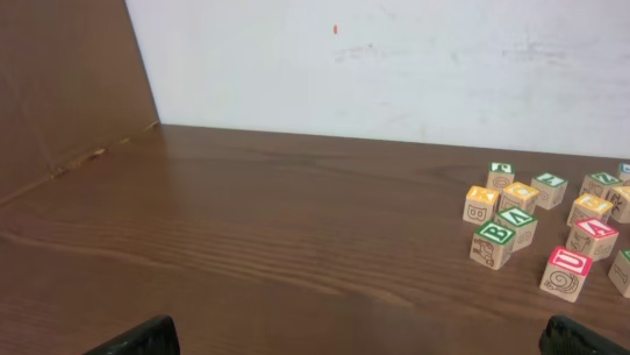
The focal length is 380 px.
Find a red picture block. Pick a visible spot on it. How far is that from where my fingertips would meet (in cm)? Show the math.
Where the fingertips would meet: pixel (352, 338), depth ≈ 9.5 cm
Red picture block: pixel (568, 274), depth ≈ 31.2 cm
Ahead = object depth − fingertip depth = 31.2 − 9.5 = 21.7 cm
Right of the fingertips ≈ 17.8 cm
Down from the fingertips ≈ 2.4 cm
Straight-line distance = √(ahead² + right² + down²) = √(21.7² + 17.8² + 2.4²) = 28.2 cm
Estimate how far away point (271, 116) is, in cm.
65.6
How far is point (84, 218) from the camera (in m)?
0.440
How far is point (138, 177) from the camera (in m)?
0.525
